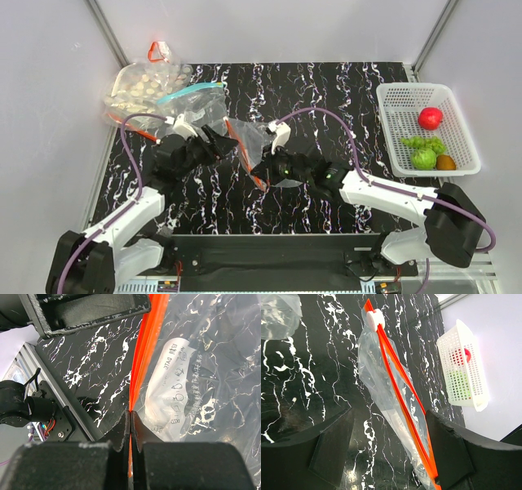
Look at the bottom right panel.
**The white slider located at [375, 317] closer than 10 centimetres to the fingertips?**
yes

